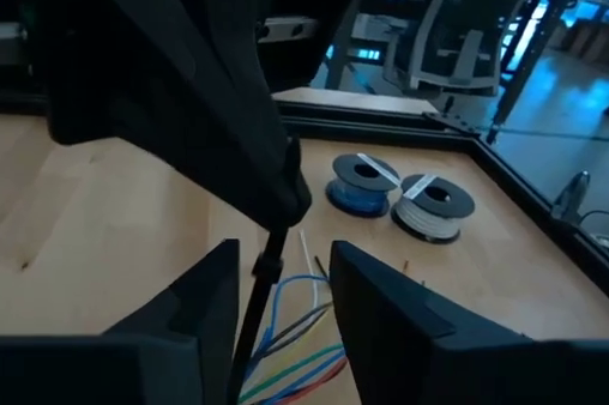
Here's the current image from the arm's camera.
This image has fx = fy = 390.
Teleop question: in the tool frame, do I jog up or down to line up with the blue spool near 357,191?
For pointing at the blue spool near 357,191, the required vertical shift in the gripper's frame is down.
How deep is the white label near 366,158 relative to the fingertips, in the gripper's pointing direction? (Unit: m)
I'd say 0.298 m.
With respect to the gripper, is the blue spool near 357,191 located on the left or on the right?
Right.
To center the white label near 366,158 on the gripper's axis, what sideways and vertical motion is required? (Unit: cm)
Move the gripper 11.3 cm to the right and 5.7 cm down.
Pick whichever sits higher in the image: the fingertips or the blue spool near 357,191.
In the image, the blue spool near 357,191 appears higher than the fingertips.
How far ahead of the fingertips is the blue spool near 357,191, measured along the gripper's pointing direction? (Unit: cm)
25.5 cm or so.
